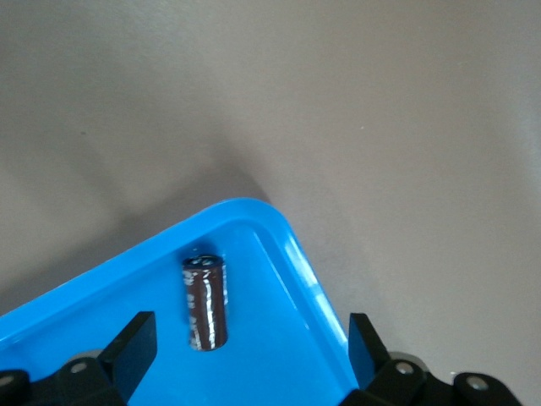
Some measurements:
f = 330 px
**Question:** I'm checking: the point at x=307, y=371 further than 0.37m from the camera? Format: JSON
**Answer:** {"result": false}

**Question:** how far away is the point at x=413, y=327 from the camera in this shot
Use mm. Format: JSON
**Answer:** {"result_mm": 278}

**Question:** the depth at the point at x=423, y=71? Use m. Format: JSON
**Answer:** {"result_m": 0.24}

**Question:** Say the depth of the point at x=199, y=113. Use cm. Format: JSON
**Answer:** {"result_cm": 22}

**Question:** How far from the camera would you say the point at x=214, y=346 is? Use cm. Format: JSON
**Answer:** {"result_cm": 23}

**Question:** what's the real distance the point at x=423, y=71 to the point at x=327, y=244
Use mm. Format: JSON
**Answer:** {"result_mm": 146}

